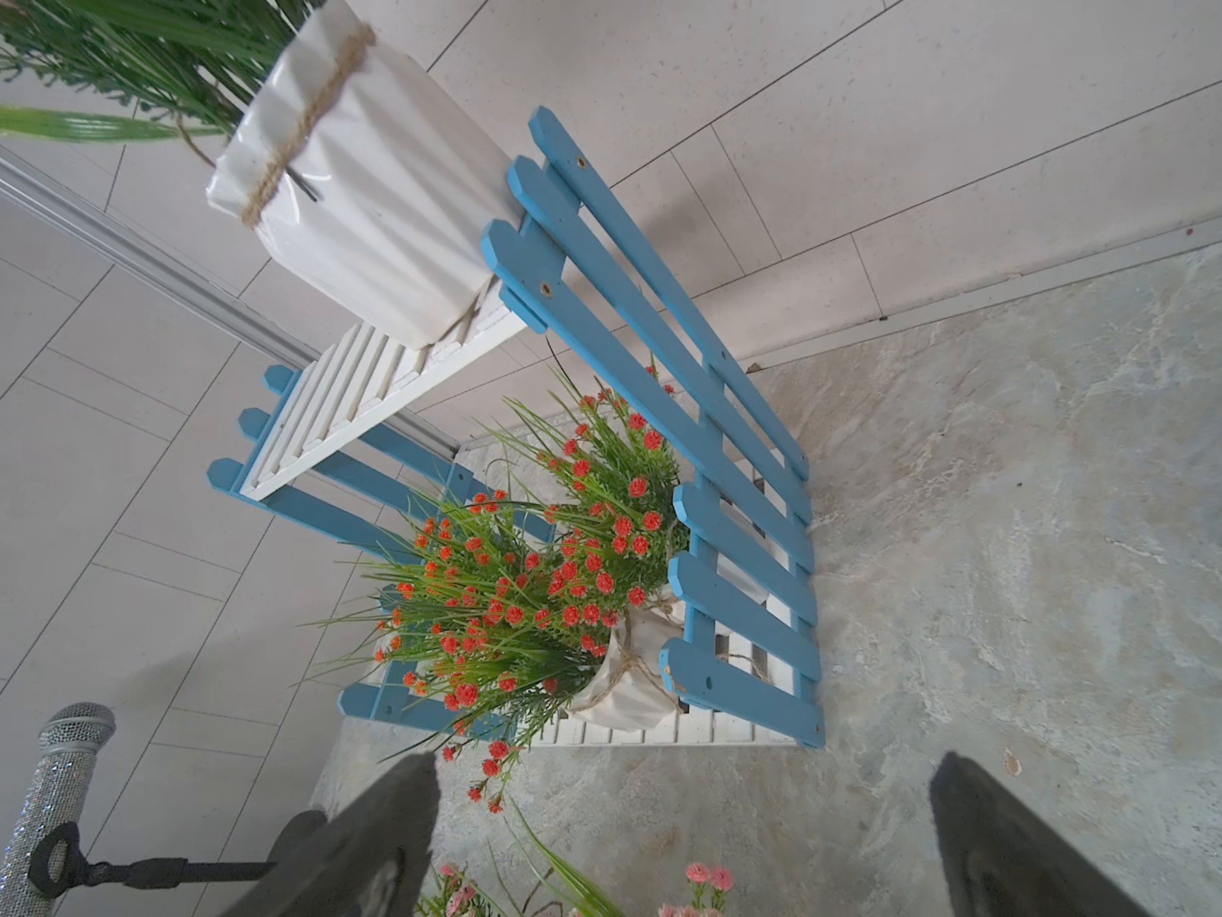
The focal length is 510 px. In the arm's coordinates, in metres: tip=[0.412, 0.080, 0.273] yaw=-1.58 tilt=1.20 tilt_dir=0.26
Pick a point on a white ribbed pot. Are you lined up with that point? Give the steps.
White ribbed pot: at (403, 170)
Where the gripper would land if lowered straight down: (970, 857)
Offset right in the picture ≈ -0.070 m
Offset up in the picture ≈ 0.174 m
Picture right, in the arm's axes = (cos(yaw), sin(yaw)) = (cos(-1.58), sin(-1.58)) = (-0.009, -1.000)
Picture up, in the arm's axes = (-sin(yaw), cos(yaw)) = (1.000, -0.009)
Move = offset right · picture right + offset up · picture up = -0.070 · (-0.009, -1.000) + 0.174 · (1.000, -0.009) = (0.175, 0.068) m
Target = tip + move = (0.412, 0.080) + (0.175, 0.068) = (0.587, 0.148) m
Length of the move = √(0.175² + 0.068²) = 0.188 m
Lined up (within 0.02 m)? 0.188 ≥ 0.02, so no
